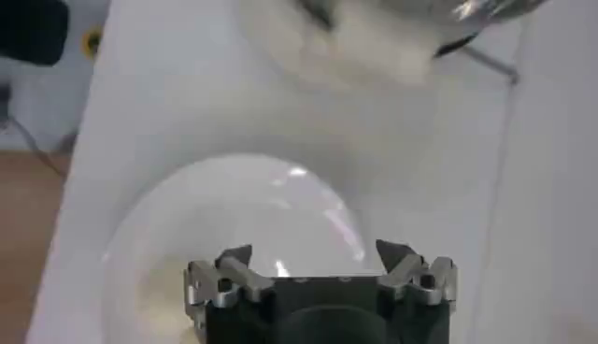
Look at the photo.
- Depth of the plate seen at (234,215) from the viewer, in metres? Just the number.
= 0.368
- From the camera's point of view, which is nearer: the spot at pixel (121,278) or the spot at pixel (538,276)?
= spot at pixel (121,278)
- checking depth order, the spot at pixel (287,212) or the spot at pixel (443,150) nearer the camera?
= spot at pixel (287,212)
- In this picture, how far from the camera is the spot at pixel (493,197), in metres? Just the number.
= 0.491
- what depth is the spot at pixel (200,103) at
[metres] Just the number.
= 0.366
